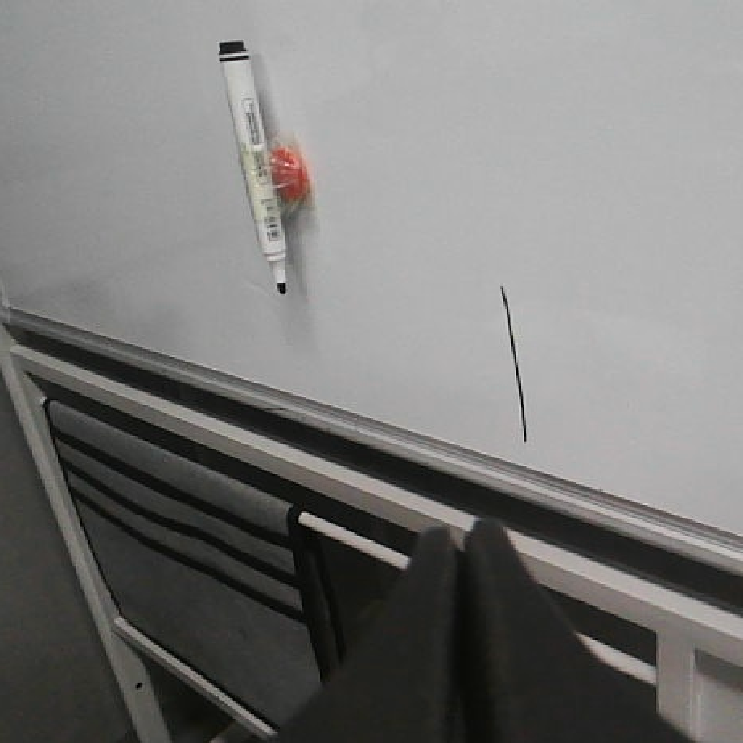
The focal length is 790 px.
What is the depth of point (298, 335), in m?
0.500
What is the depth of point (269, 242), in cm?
44.5
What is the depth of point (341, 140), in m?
0.410
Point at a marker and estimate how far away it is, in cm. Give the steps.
Position in the image: (243, 103)
Endpoints: (231, 42), (283, 292)
Apparent span = sqrt((283 - 231)^2 + (292 - 42)^2) = 255 px
Real span: about 13.4 cm
Distance = focal length * real span / apparent span = 790 * 13.4 / 255 = 41.5 cm
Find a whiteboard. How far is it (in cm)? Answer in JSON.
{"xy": [714, 197], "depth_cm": 30.3}
